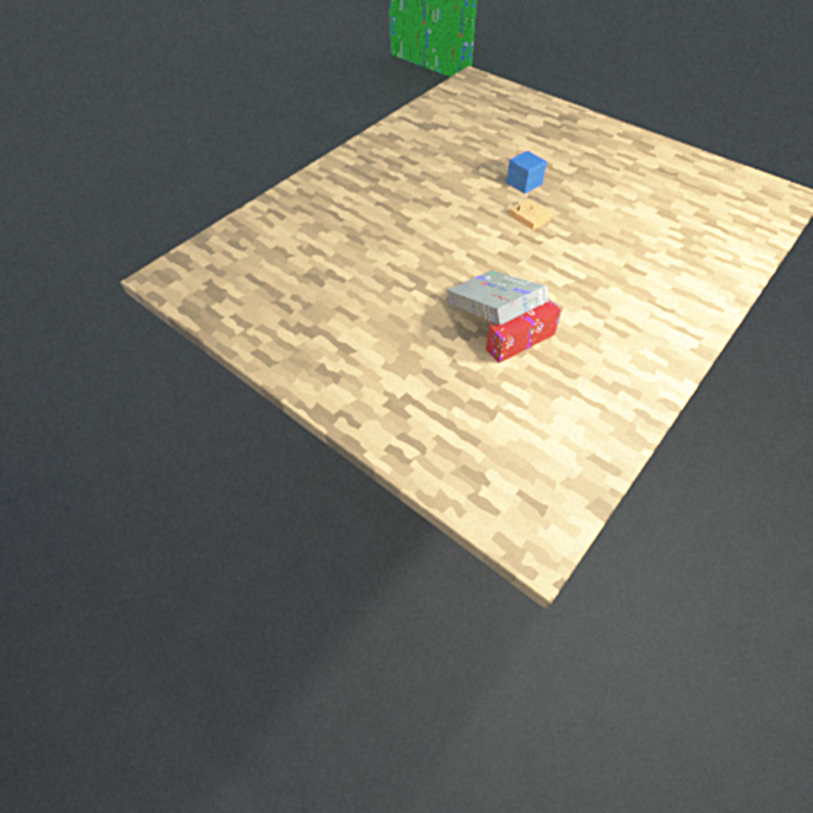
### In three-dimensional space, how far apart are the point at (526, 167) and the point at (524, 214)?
11cm.

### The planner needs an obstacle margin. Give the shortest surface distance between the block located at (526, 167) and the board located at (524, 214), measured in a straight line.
4cm.

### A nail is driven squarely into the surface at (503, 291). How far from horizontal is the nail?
64 degrees.

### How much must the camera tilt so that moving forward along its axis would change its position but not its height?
55 degrees.

